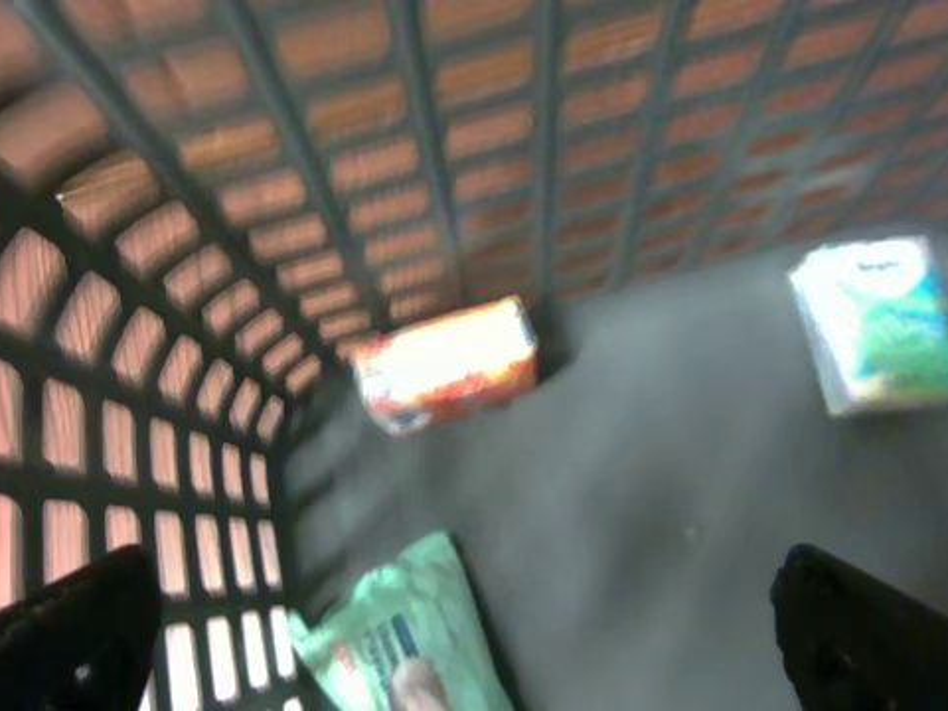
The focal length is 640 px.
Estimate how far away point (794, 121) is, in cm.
22.1
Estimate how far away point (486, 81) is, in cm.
17.3
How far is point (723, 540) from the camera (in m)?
0.274
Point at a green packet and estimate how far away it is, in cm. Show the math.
Location: (392, 652)
Edges: (314, 676), (477, 619)
Size in the image = sqrt((477 - 314)**2 + (676 - 619)**2) = 173 px
Physical size ~ 6.7 cm
Depth = focal length * physical size / size in the image = 640 * 6.7 / 173 = 24.8 cm
